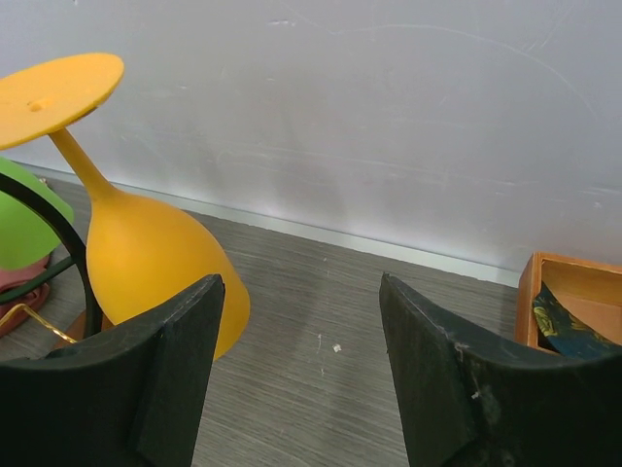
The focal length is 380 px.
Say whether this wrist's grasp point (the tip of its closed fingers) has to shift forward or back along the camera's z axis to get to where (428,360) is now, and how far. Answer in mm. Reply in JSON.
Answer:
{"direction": "back", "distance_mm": 57}

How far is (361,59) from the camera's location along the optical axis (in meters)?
0.265

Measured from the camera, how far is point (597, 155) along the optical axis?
250mm

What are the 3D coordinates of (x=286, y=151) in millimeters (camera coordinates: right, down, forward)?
(-19, -83, 368)

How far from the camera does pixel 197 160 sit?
0.435 metres

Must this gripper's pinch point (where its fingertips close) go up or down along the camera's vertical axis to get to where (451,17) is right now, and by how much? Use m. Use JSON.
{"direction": "up", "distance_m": 0.147}

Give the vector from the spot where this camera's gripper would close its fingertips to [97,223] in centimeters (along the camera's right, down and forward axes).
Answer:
(-10.3, -2.5, 4.2)

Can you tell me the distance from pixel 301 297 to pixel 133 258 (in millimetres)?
208

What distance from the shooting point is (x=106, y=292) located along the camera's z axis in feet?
0.663

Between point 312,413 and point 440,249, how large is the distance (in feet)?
0.665

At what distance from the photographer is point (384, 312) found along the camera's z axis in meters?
0.144

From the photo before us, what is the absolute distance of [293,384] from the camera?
327 millimetres

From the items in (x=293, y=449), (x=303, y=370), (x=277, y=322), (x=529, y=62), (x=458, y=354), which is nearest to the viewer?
(x=458, y=354)

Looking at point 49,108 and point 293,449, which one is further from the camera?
point 293,449

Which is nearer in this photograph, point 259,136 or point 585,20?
point 585,20

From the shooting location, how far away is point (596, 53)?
0.679 ft

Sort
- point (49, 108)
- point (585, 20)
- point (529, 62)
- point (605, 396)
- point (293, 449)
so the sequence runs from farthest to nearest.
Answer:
point (293, 449) > point (529, 62) > point (585, 20) > point (49, 108) > point (605, 396)

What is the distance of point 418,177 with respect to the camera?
0.328m

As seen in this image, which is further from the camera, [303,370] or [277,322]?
[277,322]

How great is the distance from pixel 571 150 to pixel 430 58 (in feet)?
0.376

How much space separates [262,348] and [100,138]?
34.4 cm

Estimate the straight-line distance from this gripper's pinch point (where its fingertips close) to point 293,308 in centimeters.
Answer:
22.7

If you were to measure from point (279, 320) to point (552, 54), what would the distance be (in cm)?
28.9

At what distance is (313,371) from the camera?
331 mm

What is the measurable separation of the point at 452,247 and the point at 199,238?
0.868 ft

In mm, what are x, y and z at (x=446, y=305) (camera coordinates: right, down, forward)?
(128, 62, 346)

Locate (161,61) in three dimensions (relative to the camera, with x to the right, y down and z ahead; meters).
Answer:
(-0.129, -0.158, 0.340)
